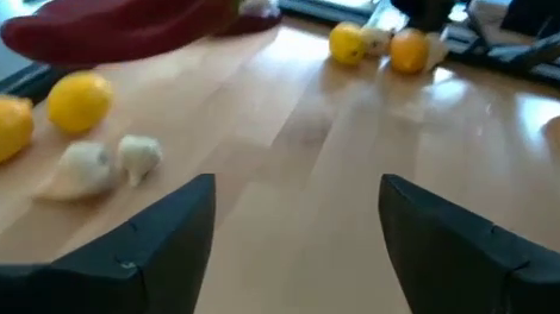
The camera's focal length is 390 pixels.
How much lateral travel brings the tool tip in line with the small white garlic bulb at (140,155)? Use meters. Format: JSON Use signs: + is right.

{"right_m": -0.116}

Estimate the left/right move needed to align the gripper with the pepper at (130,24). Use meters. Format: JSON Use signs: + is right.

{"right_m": -0.077}

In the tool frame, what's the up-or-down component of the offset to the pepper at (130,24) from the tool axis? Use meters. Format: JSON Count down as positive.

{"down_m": -0.037}

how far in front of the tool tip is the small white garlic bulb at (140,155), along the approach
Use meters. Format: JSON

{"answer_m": 0.202}

